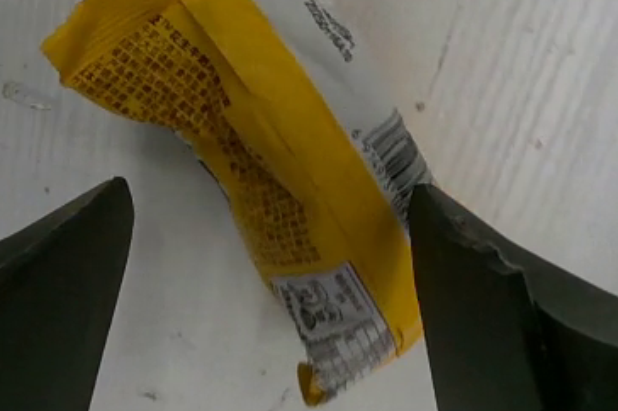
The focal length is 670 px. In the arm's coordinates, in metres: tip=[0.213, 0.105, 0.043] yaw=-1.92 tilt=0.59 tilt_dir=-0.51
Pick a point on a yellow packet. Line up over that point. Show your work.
Yellow packet: at (218, 43)
Going straight down, the gripper lands at: (267, 194)
Offset right in the picture: about -0.011 m
Offset up in the picture: about 0.035 m
Picture right, in the arm's axes = (cos(yaw), sin(yaw)) = (cos(-1.92), sin(-1.92)) = (-0.342, -0.940)
Picture up, in the arm's axes = (-sin(yaw), cos(yaw)) = (0.940, -0.342)
Move = offset right * picture right + offset up * picture up = -0.011 * (-0.342, -0.940) + 0.035 * (0.940, -0.342) = (0.037, -0.002) m
New position = tip + move = (0.213, 0.105) + (0.037, -0.002) = (0.250, 0.103) m
Distance to move = sqrt(0.037^2 + (-0.002)^2) = 0.037 m
Lined up before the move (within 0.02 m)? 0.037 >= 0.02, so no
